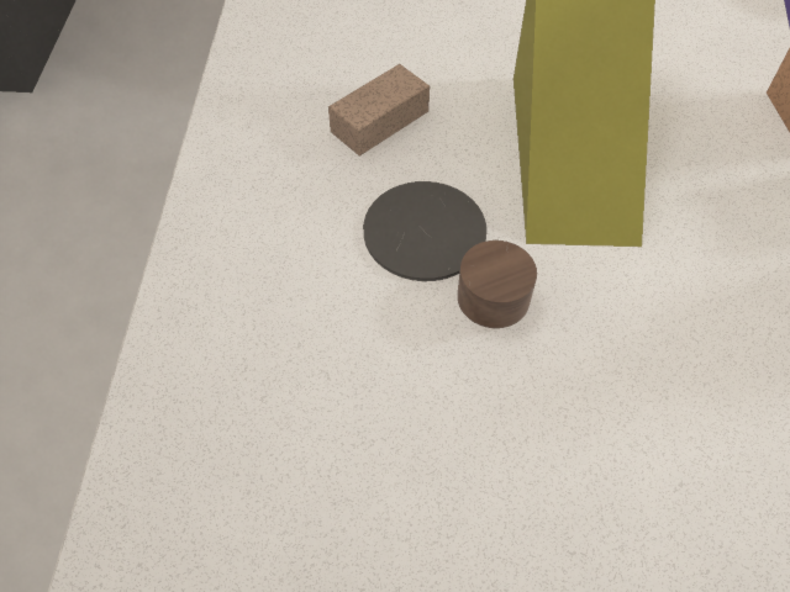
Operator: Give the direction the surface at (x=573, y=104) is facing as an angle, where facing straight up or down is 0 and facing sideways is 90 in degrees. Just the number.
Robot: 39
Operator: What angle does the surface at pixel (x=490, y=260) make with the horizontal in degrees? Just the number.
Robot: 0
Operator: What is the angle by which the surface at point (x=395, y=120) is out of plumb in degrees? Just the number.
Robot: 0
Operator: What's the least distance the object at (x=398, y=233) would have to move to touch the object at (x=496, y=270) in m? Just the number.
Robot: 0.004
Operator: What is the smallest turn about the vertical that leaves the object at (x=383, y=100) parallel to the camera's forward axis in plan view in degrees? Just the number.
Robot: 48
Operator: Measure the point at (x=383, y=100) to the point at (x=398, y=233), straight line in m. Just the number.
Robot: 0.110
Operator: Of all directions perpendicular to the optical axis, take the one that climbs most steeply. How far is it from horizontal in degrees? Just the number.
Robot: 34
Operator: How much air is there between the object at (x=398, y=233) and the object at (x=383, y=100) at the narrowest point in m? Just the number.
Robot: 0.042
